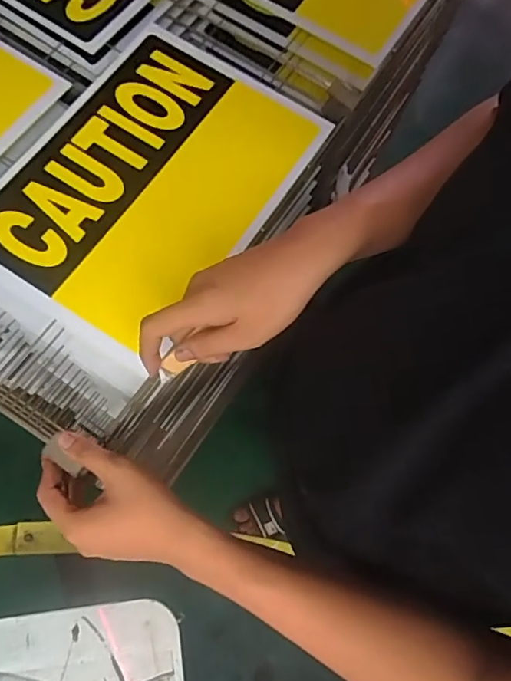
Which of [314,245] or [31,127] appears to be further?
[31,127]

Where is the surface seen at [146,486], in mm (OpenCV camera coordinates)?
(-88, 117, 391)

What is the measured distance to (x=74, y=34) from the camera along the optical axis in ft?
1.937

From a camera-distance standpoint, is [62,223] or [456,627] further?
[62,223]

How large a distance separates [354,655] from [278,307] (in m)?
0.253

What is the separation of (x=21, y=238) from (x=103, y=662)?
45.5cm

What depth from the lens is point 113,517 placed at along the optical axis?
382 millimetres

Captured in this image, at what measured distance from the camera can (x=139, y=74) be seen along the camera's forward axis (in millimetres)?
585

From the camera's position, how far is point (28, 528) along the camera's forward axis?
26.62 inches

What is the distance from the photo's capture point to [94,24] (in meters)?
0.606

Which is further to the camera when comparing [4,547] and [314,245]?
[4,547]

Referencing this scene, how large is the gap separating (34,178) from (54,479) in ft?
1.018

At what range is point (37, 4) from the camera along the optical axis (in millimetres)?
594

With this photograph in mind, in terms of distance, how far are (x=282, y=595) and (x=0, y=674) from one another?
14.54 inches

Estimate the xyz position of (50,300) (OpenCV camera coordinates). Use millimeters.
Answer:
(-199, -37, 479)

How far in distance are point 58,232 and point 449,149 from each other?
36.5 centimetres

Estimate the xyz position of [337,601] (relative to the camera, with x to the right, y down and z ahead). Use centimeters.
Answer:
(5.7, 18.9, 35.9)

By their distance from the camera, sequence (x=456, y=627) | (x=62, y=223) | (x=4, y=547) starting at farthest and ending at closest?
(x=4, y=547) > (x=62, y=223) > (x=456, y=627)

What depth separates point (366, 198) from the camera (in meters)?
0.412

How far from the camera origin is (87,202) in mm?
521

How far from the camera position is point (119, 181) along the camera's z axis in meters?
0.532

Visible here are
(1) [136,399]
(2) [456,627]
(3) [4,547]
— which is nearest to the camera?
(2) [456,627]

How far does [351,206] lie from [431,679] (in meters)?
0.337
